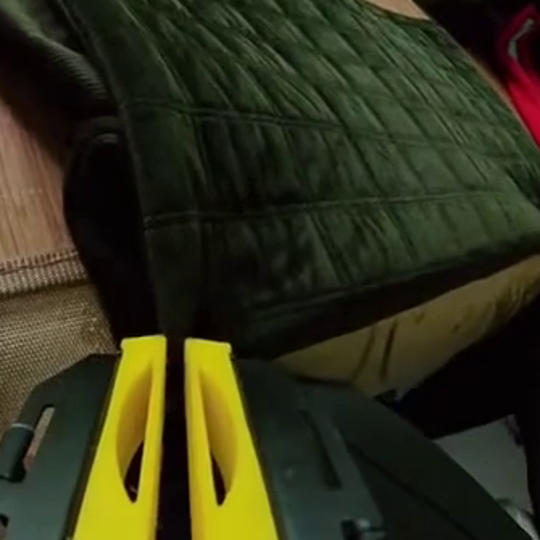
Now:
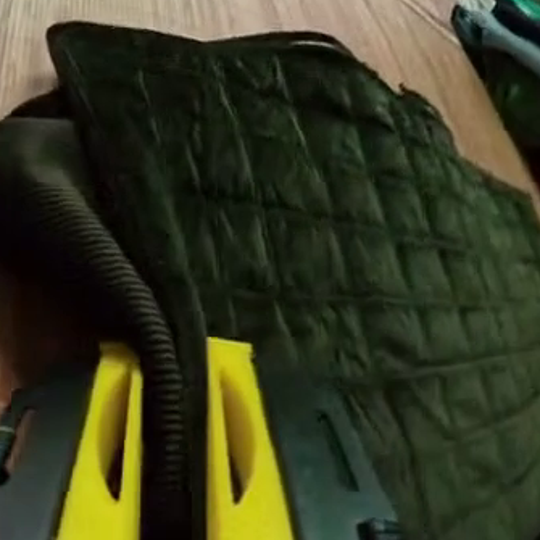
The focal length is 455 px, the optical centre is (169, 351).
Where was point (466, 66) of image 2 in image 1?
out of view
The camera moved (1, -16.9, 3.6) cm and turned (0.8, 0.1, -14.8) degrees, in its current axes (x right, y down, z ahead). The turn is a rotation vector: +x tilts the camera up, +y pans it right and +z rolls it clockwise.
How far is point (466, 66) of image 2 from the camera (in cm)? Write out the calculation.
In image 1: out of view, so can't triangulate
Depth ≈ 67.3 cm
